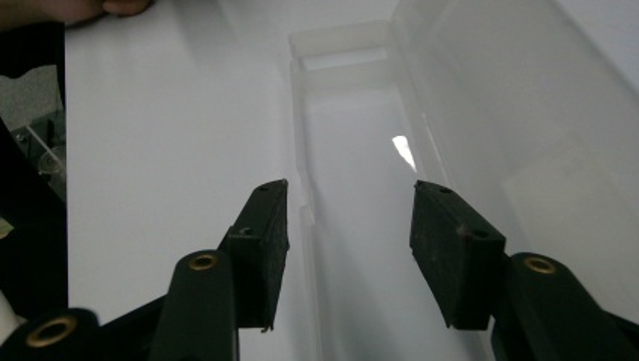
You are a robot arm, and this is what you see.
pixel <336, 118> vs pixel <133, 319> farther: Pixel <336, 118>.
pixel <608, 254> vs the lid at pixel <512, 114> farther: The lid at pixel <512, 114>.
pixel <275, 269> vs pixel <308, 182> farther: Pixel <308, 182>.
